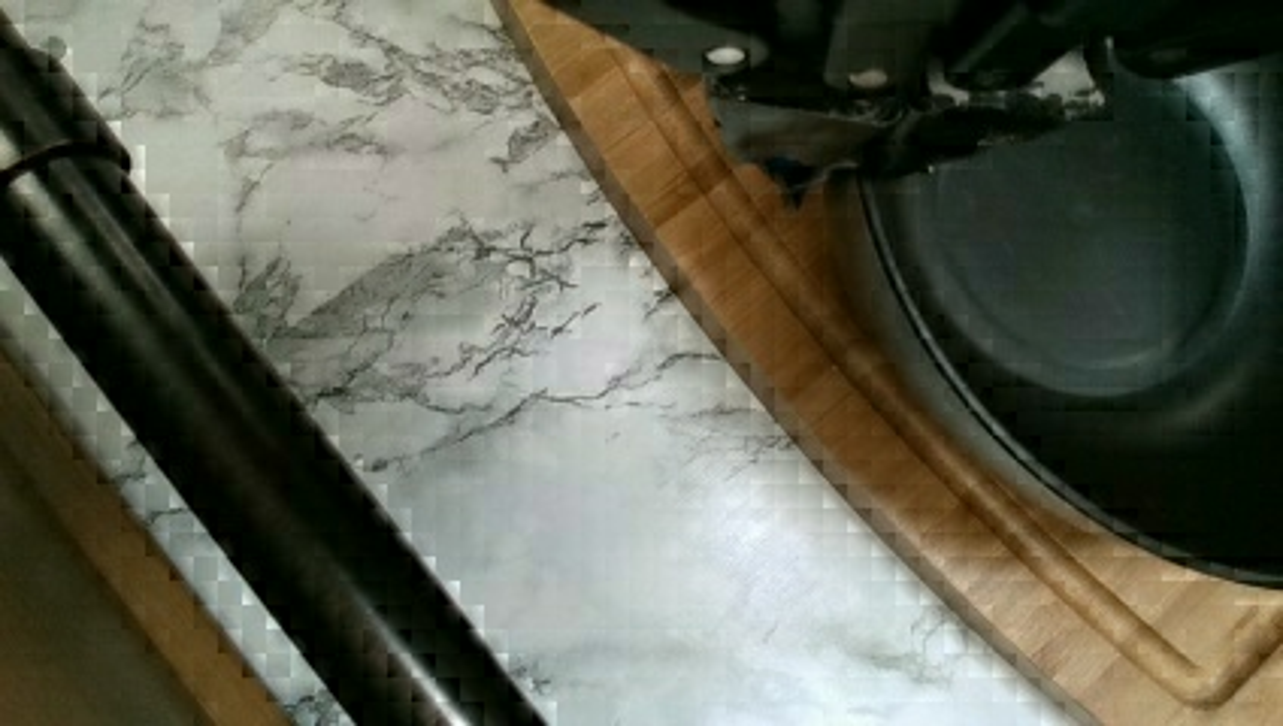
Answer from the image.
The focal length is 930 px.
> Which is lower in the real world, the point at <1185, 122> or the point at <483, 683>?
point at <1185, 122>
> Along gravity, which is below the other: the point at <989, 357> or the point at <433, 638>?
point at <989, 357>
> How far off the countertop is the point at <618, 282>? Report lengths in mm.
0
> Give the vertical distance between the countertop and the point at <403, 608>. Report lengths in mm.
84
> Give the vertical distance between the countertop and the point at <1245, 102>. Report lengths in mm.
20
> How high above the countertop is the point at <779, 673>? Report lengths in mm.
0
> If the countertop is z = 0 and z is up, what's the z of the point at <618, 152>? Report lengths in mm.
18
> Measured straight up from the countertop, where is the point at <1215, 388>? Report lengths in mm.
21
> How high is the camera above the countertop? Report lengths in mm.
231
